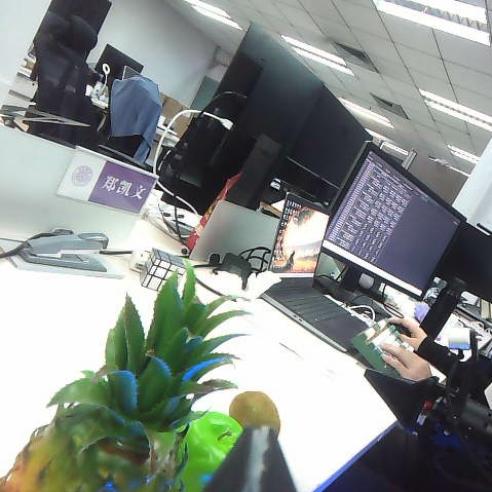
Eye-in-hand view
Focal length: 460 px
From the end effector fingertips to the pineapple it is 19.9 centimetres.
